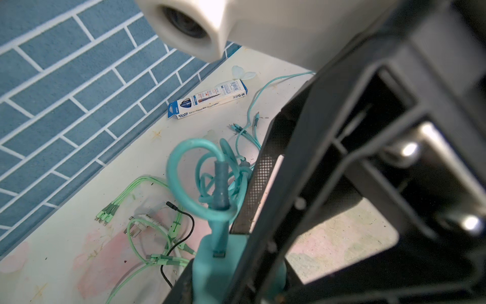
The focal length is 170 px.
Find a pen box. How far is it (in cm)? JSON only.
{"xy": [207, 101], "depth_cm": 42.0}
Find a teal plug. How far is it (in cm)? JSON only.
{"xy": [210, 265], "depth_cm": 7.0}
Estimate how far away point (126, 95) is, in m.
0.385
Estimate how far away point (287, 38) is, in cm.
7.3
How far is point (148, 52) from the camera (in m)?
0.376
